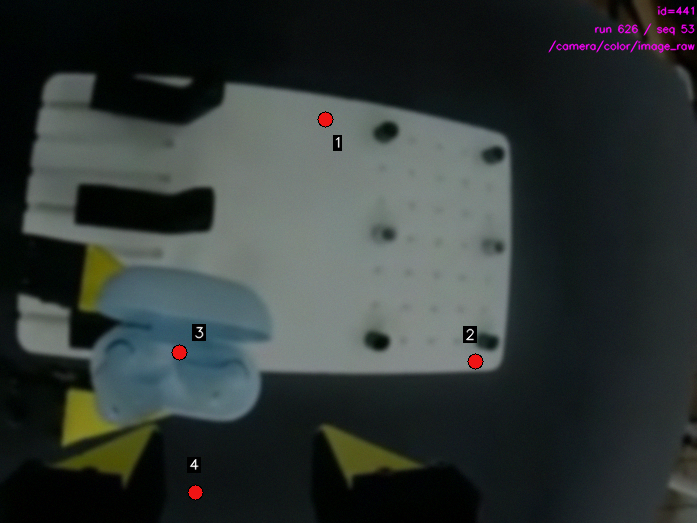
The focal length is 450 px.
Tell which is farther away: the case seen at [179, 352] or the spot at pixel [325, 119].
The spot at pixel [325, 119].
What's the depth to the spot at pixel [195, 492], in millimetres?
225 mm.
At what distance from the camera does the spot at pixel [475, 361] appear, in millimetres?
282 mm.
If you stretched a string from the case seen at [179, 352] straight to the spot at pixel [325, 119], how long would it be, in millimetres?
175 mm.
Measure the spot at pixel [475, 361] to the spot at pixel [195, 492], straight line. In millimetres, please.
192 mm.
